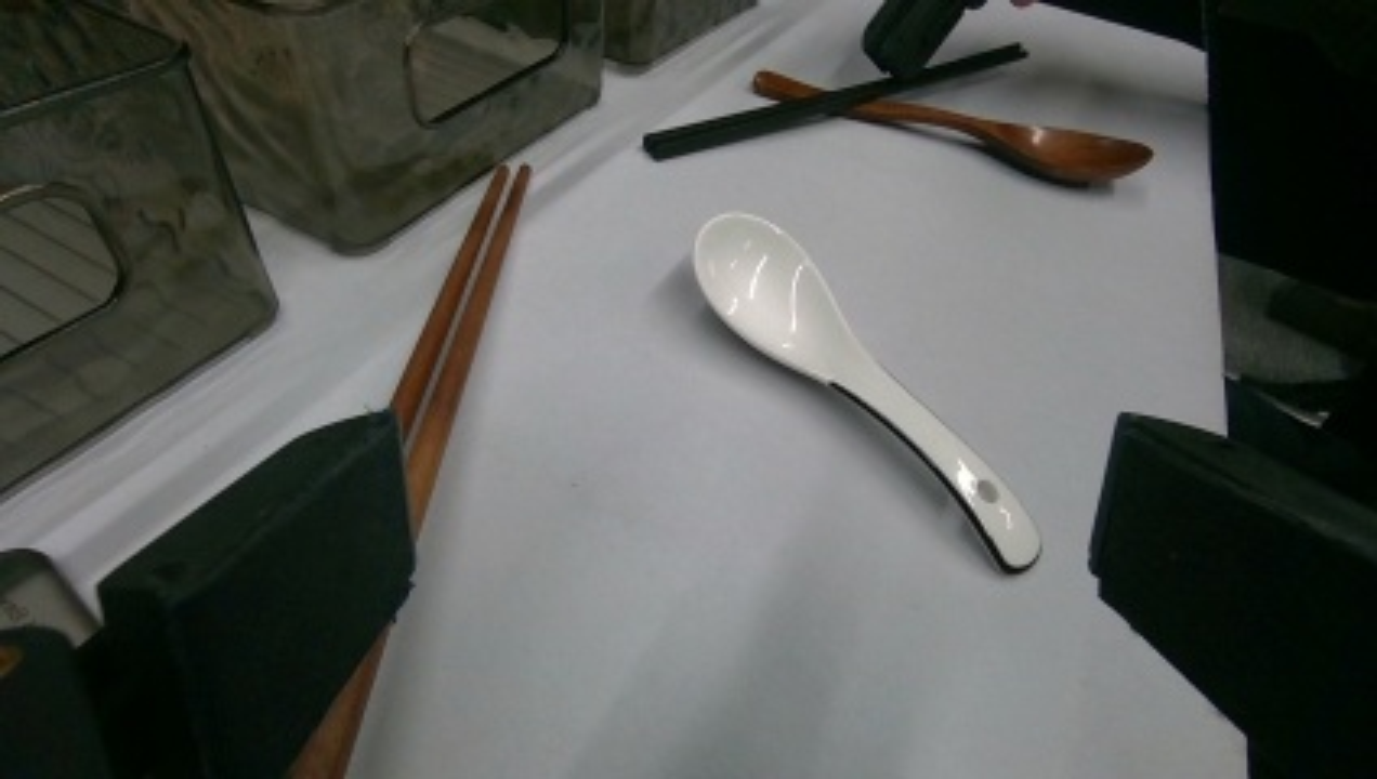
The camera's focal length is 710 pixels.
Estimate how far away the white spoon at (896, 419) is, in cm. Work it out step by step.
Actual size ≈ 13.3 cm
Endpoints: (704, 227), (1035, 557)
Size in pixels = √((1035 - 704)² + (557 - 227)²) = 467 px
Distance = focal length · actual size / size in pixels = 710 · 13.3 / 467 = 20.2 cm
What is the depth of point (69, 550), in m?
0.154
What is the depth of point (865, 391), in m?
0.198
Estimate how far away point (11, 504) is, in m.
0.159
